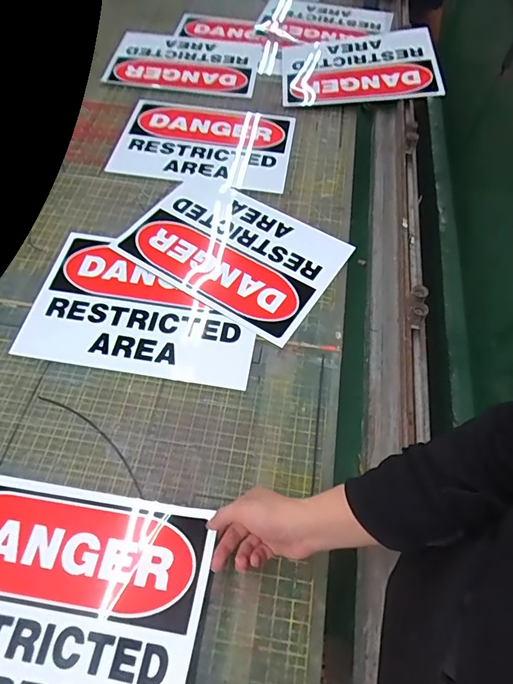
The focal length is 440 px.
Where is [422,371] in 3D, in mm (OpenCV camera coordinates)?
(237, 42, 626)

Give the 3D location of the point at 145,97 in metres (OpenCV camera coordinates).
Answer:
(-0.253, -0.558, 1.005)

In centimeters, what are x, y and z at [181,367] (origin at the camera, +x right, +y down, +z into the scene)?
(-11.1, 3.8, 65.3)

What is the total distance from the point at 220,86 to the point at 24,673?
44.11 inches

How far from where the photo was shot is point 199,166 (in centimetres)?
89.2

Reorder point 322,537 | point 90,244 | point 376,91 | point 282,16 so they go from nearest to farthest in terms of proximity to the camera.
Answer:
point 322,537 < point 90,244 < point 376,91 < point 282,16

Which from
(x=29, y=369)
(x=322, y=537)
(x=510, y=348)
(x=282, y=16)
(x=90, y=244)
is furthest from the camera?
(x=510, y=348)

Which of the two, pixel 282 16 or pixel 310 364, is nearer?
pixel 310 364

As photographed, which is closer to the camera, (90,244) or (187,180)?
(90,244)

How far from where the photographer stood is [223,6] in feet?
4.252

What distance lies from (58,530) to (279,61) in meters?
1.107

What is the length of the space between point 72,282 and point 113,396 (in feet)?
0.759

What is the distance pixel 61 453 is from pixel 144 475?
0.381 feet

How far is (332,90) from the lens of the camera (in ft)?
3.366

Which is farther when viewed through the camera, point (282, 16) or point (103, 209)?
point (282, 16)

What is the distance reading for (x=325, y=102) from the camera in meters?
1.012

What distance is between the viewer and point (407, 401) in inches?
23.84

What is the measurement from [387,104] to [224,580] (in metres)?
1.024

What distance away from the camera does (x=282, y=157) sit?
2.991 feet

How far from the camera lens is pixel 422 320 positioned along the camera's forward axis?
2.140 ft

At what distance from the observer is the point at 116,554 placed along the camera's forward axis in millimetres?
521

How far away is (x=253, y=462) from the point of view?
1.905ft

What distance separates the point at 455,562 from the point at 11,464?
53.9 centimetres
